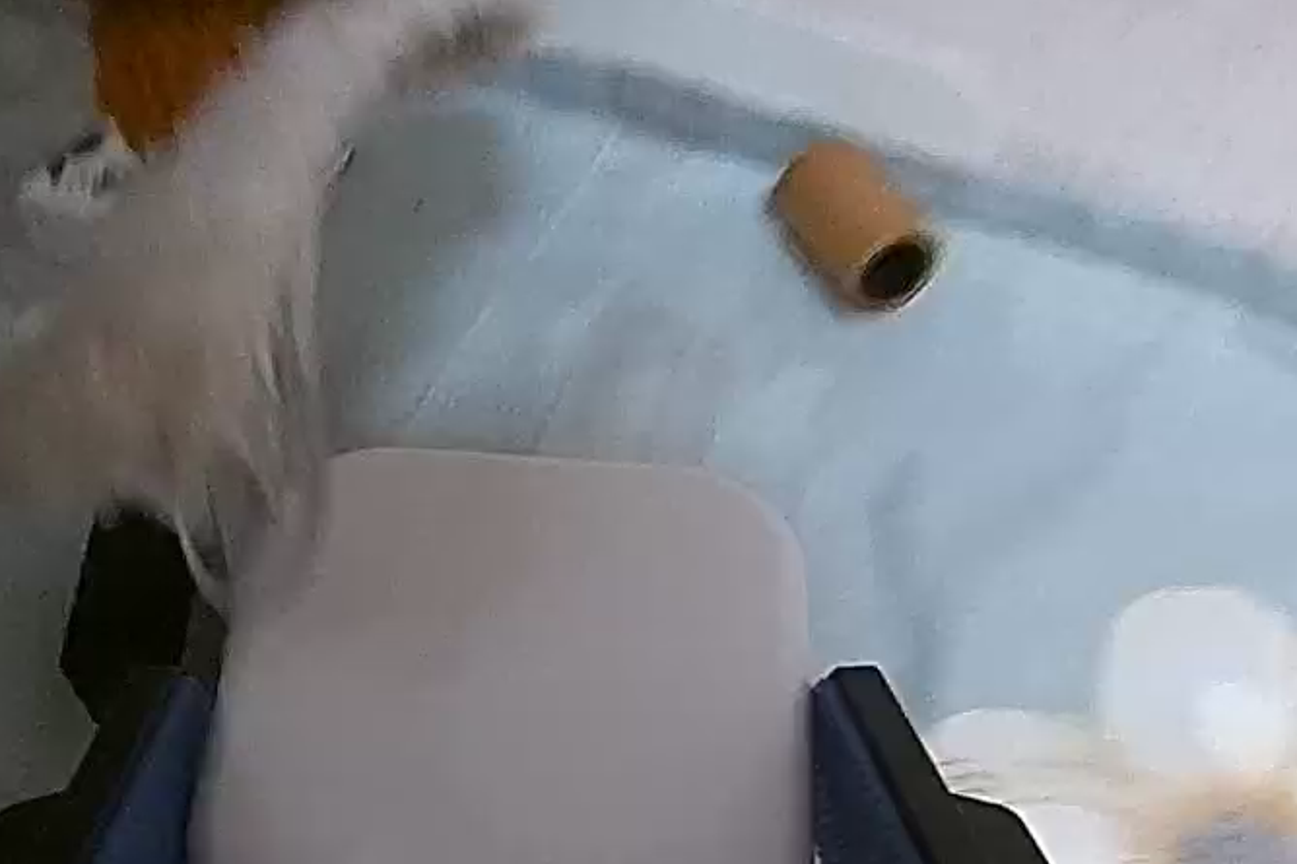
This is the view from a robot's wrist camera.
Query: What's the distance to the brown cardboard tube at 849,224 from the camera position? Use centimetres. Tell me briefly.
Result: 23.8 centimeters or so.
Query: Quick check: how far is the smooth white rounded-square plastic case at 507,717 from the floral bedsheet at 1237,812? Use centimetres. Tell me briefly.
Result: 15.0 centimeters
Query: What's the physical length of the brown cardboard tube at 849,224? Use centimetres. Tell me briefly.
Result: It measures roughly 4.1 centimeters.
